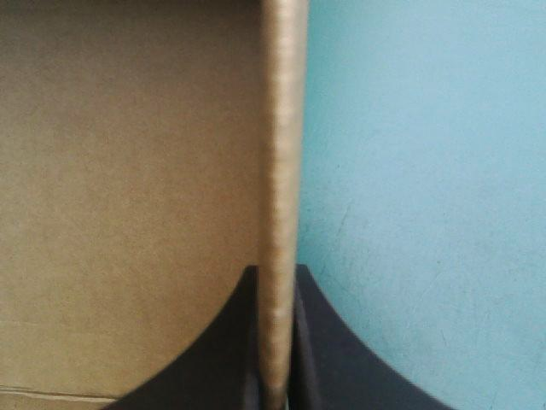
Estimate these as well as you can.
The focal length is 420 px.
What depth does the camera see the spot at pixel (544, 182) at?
33.8 cm.

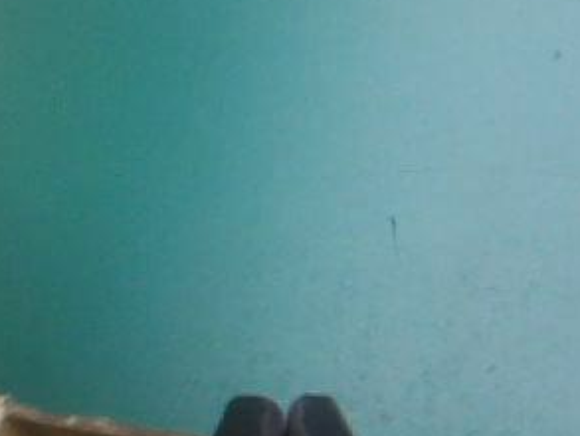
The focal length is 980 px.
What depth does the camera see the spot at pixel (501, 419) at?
33.0 cm.

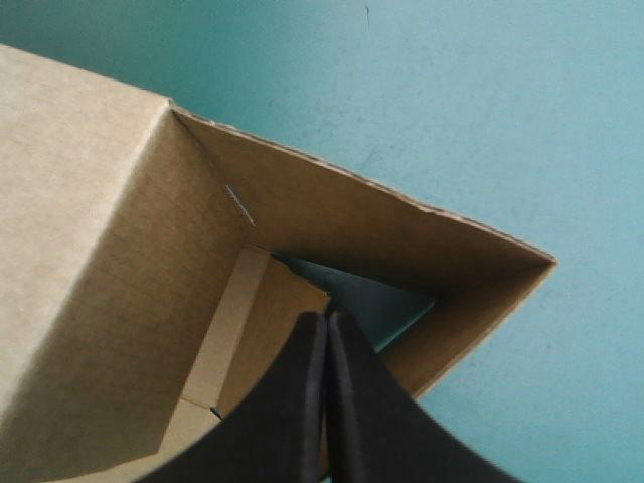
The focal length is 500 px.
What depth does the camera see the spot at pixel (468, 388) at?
28.6 cm.

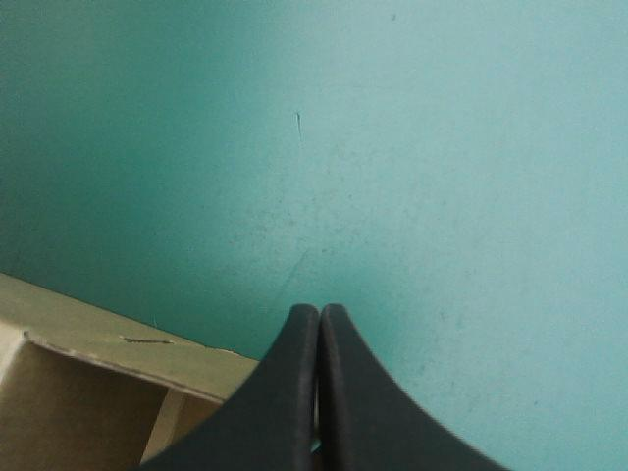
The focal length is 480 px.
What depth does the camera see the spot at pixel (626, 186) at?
28.8 cm.

